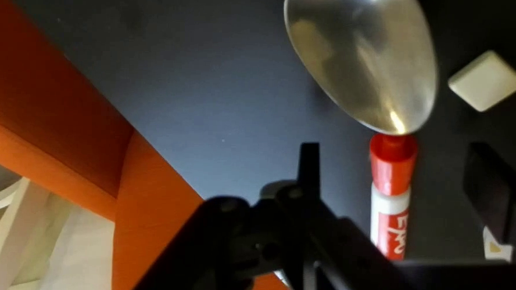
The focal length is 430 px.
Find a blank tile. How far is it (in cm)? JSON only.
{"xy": [487, 81], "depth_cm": 14.9}
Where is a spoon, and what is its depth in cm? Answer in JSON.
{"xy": [362, 41], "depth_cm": 13.2}
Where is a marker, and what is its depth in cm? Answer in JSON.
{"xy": [391, 204], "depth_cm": 18.4}
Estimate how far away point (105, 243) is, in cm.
84.9
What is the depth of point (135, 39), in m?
0.154
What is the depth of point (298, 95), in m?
0.166
